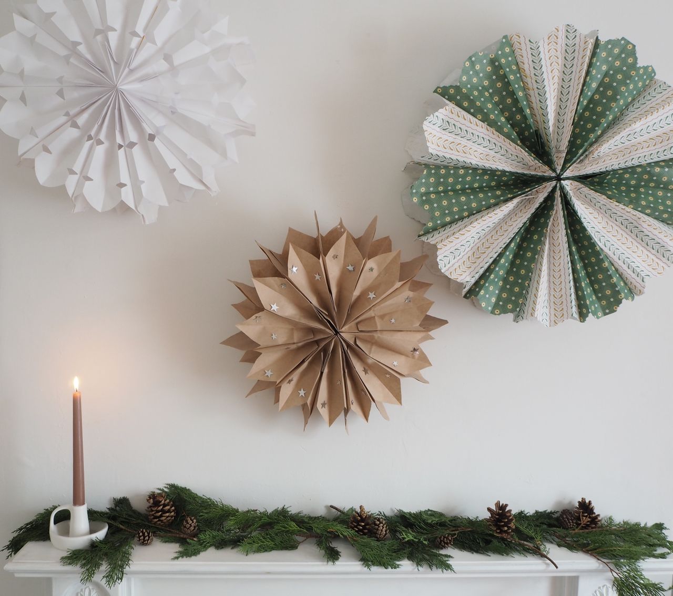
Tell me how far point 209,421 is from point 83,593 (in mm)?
348

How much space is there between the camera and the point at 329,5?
3.12 ft

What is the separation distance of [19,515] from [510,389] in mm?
955

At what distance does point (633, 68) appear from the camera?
0.86m

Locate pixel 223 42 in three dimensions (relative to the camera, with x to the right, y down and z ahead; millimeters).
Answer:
(-186, -423, 854)

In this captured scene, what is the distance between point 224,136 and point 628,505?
1033mm

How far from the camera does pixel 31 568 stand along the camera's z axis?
33.2 inches

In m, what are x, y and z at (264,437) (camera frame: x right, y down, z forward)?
(-0.14, 0.26, 0.97)

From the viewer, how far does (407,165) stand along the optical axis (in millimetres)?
952

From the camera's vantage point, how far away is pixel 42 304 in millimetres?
955

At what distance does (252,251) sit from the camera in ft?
3.18

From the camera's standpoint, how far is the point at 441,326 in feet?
3.05

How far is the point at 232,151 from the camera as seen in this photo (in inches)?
34.5

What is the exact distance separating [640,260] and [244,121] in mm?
730

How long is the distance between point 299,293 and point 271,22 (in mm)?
509

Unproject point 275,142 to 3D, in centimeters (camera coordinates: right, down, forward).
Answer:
(-11, -29, 96)

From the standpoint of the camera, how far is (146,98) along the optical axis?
2.73 feet

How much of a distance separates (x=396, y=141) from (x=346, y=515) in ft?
2.31
